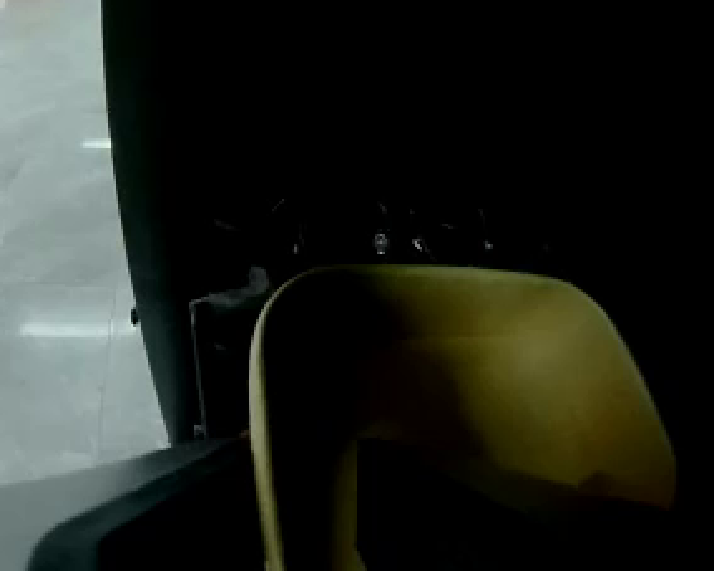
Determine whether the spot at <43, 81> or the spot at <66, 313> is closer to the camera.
Of the spot at <43, 81> and the spot at <66, 313>, the one in front from the camera's view is the spot at <66, 313>.
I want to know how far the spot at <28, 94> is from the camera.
The range from the camera to the spot at <28, 94> is 112.0 centimeters.
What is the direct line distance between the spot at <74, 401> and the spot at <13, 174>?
Taking depth into account, the spot at <74, 401> and the spot at <13, 174> are 82.1 centimeters apart.
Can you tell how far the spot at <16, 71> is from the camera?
The range from the camera to the spot at <16, 71> is 117.4 centimeters.
